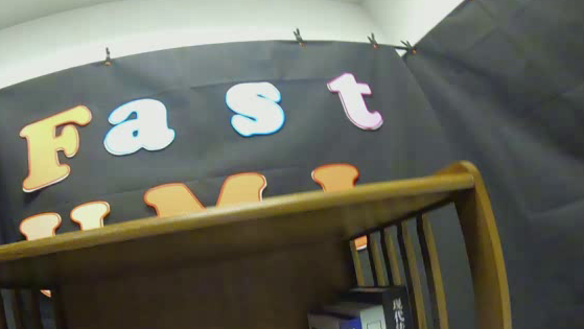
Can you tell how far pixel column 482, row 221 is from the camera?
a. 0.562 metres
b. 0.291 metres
b
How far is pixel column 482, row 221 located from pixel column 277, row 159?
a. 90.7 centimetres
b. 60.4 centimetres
a
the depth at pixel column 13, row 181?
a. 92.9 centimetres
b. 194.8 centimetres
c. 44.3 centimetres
a
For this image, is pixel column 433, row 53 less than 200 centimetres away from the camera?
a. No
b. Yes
b
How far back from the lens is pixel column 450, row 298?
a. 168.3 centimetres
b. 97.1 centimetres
b
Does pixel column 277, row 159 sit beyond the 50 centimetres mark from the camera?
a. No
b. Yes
b
